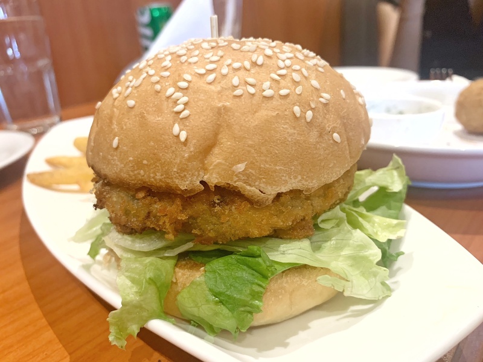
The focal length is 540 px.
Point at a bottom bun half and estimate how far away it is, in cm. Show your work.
Pixel: (275, 296)
Edges: (170, 289), (335, 294)
Size in the image = sqrt((335 - 170)**2 + (294 - 289)**2) = 165 px
Actual size ~ 6.9 cm
Distance from the camera = focal length * actual size / size in the image = 540 * 6.9 / 165 = 22.6 cm
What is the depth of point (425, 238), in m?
0.256
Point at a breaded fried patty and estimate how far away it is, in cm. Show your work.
Pixel: (220, 212)
Edges: (96, 206), (345, 197)
Size in the image = sqrt((345 - 96)**2 + (206 - 197)**2) = 249 px
Actual size ~ 10.3 cm
Distance from the camera = focal length * actual size / size in the image = 540 * 10.3 / 249 = 22.3 cm
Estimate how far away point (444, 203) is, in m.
0.307
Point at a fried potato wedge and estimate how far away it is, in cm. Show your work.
Pixel: (64, 178)
Edges: (28, 178), (93, 177)
Size in the image = sqrt((93 - 28)**2 + (178 - 177)**2) = 65 px
Actual size ~ 3.8 cm
Distance from the camera = focal length * actual size / size in the image = 540 * 3.8 / 65 = 31.6 cm
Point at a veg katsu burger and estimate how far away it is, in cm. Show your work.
Pixel: (229, 183)
Edges: (205, 327), (253, 40)
Size in the image = sqrt((253 - 205)**2 + (327 - 40)**2) = 291 px
Actual size ~ 11.9 cm
Distance from the camera = focal length * actual size / size in the image = 540 * 11.9 / 291 = 22.1 cm
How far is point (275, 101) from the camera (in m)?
0.216
